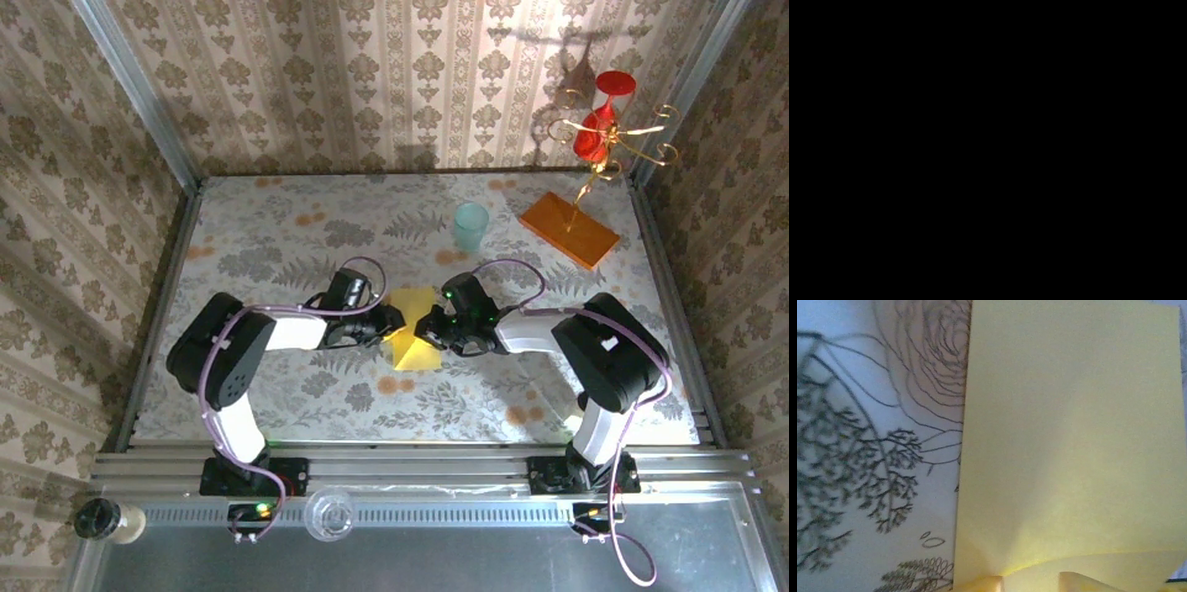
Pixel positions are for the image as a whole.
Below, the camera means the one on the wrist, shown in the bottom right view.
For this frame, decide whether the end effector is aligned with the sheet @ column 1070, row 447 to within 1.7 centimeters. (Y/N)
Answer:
N
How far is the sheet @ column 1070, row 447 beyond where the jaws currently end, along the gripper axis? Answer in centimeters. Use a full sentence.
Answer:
Along the tool axis, the sheet @ column 1070, row 447 sits beyond the tool tip by 3.3 centimeters.
